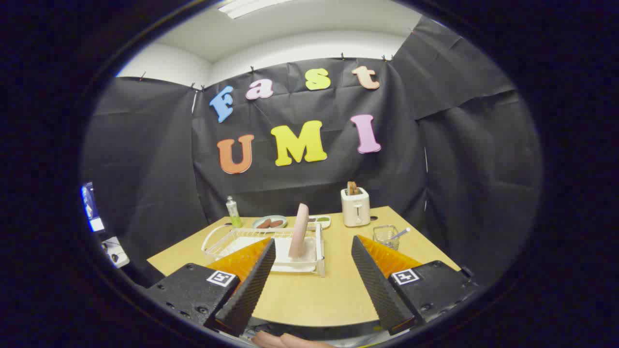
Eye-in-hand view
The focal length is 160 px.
Let me know the depth of the point at (x=340, y=240). (in millimetres) Roughly is fine.
570
Let me know the depth of the point at (x=362, y=72). (in millimetres) Roughly is fine.
918
Let me know the depth of the point at (x=256, y=162). (in millimetres) Roughly is fine.
1023
Let me know the depth of the point at (x=427, y=117). (in millimetres) Roughly is fine.
745
Let me know the depth of the point at (x=360, y=277). (in millimetres) Roughly is fine.
319
